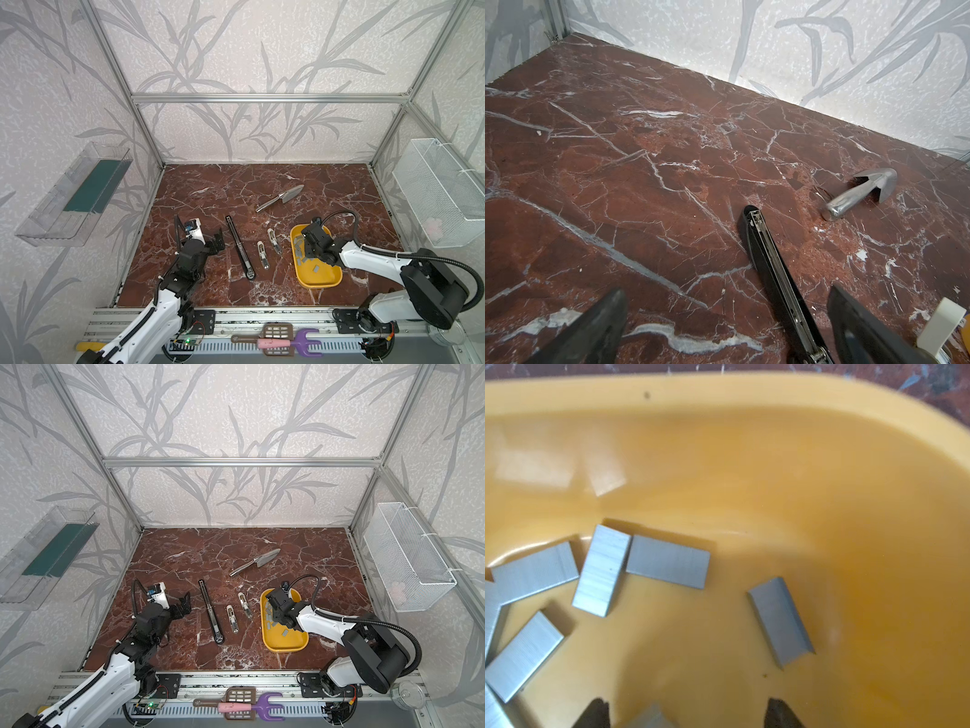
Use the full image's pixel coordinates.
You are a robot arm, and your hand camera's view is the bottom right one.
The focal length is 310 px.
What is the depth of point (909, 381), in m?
0.122
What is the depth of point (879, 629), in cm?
9.2
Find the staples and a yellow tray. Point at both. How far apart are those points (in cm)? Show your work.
Staples: pixel (522, 655), depth: about 10.2 cm
Yellow tray: pixel (682, 393), depth: about 5.1 cm
Gap in the image plane: about 7.9 cm
Depth gap = 10.2 - 5.1 = 5.1 cm
Distance = sqrt(gap in the image plane^2 + depth gap^2) = sqrt(7.9^2 + 5.1^2) = 9.4 cm
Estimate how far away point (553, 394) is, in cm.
5.1
